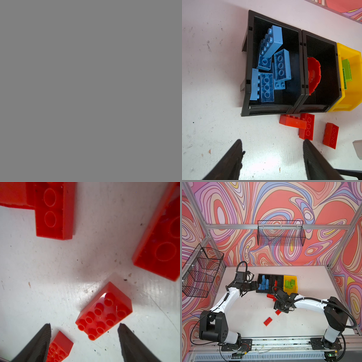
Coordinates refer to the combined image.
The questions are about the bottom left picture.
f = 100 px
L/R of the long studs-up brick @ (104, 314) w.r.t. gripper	Right.
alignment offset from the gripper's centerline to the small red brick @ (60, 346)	2 inches left; 3 inches down.
